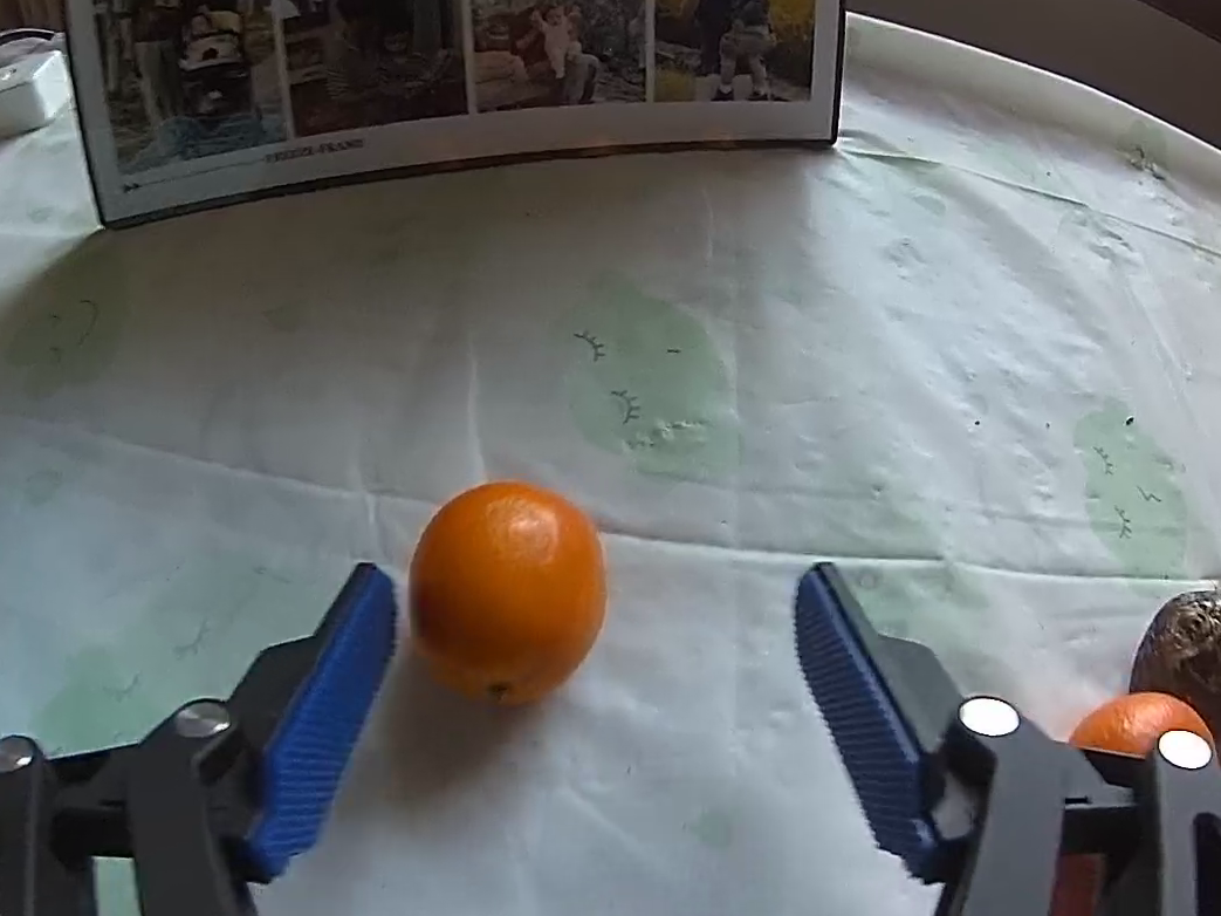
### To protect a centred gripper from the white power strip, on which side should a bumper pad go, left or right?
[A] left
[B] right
[A]

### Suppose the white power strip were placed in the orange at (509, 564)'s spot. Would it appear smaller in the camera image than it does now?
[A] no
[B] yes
[A]

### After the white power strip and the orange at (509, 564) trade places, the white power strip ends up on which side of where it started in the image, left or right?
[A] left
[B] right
[B]

